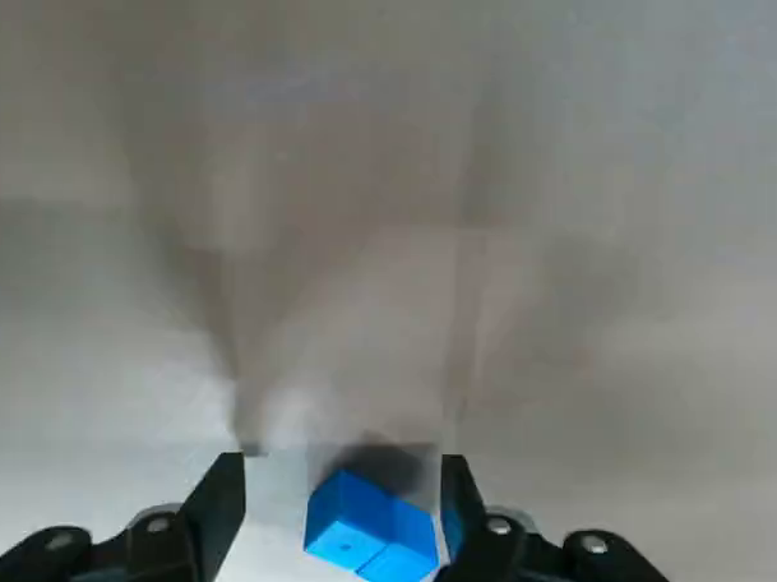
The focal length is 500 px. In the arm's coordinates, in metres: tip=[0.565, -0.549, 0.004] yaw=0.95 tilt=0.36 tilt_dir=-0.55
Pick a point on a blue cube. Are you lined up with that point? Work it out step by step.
Blue cube: pixel (371, 535)
Where the gripper would land: (344, 473)
Offset right in the picture ≈ 0.008 m
Offset up in the picture ≈ -0.010 m
Picture right, in the arm's axes = (cos(yaw), sin(yaw)) = (cos(0.95), sin(0.95)) = (0.582, 0.813)
Picture up, in the arm's axes = (-sin(yaw), cos(yaw)) = (-0.813, 0.582)
Move = offset right * picture right + offset up * picture up = 0.008 * (0.582, 0.813) + (-0.010) * (-0.813, 0.582) = (0.013, 0.001) m
Target = tip + move = (0.565, -0.549) + (0.013, 0.001) = (0.578, -0.548) m
Length of the move = sqrt(0.013^2 + 0.001^2) = 0.013 m
Lined up (within 0.02 m)? 0.013 < 0.02, so yes
